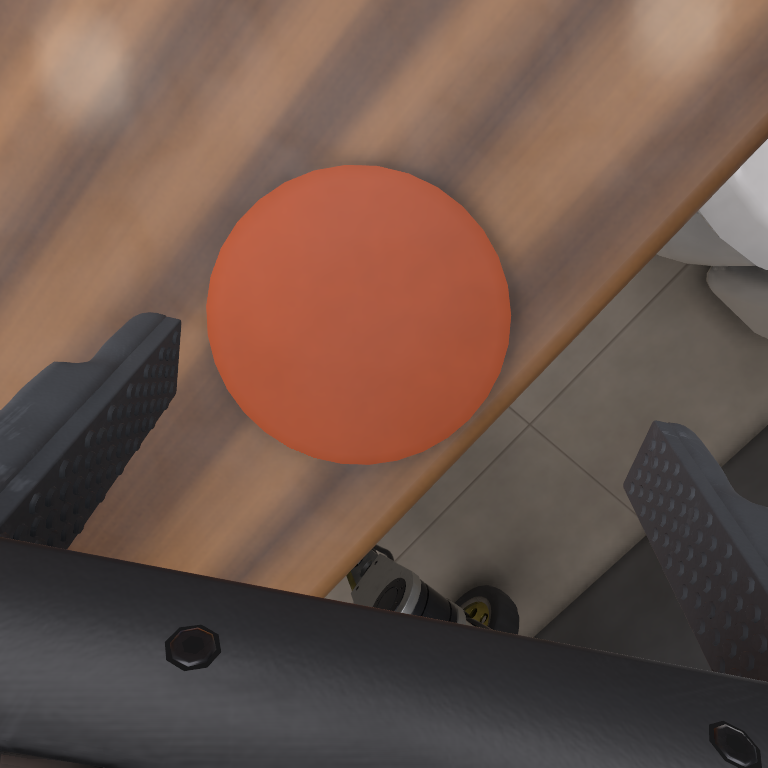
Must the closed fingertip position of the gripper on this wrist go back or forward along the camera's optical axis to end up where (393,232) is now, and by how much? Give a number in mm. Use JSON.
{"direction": "forward", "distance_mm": 68}

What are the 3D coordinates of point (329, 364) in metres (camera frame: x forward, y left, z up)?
(0.234, 0.020, 0.007)

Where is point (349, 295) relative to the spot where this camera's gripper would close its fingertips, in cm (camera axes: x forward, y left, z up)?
(7.4, 1.9, 3.7)

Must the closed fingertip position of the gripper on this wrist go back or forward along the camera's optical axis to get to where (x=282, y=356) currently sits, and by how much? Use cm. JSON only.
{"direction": "forward", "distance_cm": 8.1}

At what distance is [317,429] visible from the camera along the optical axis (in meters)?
0.242

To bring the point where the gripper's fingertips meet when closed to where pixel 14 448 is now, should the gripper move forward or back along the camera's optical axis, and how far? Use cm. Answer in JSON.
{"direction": "back", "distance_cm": 6.0}

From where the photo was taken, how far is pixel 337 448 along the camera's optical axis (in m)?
0.244

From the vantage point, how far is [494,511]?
4.225 ft

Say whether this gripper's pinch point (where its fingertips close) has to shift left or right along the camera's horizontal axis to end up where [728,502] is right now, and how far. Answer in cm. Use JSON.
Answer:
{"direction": "right", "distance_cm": 5.9}

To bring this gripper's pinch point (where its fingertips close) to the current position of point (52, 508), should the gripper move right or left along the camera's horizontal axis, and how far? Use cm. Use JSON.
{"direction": "left", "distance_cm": 5.6}

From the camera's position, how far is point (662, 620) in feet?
3.661

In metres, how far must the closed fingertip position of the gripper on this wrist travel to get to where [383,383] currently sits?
0.084

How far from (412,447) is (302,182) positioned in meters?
0.104

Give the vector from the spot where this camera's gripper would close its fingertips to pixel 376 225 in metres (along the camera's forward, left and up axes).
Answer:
(0.067, 0.010, 0.059)

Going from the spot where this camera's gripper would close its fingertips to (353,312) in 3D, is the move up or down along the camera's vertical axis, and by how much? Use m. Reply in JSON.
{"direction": "up", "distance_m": 0.031}

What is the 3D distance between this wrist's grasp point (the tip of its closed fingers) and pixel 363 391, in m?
0.086

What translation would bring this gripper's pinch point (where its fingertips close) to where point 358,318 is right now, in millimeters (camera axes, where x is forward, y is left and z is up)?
(77, 16, 29)

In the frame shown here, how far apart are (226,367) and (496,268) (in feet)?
0.340

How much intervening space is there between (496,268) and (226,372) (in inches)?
4.12

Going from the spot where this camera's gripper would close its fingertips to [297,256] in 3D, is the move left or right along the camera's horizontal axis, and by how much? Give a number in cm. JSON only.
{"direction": "left", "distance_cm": 3.7}
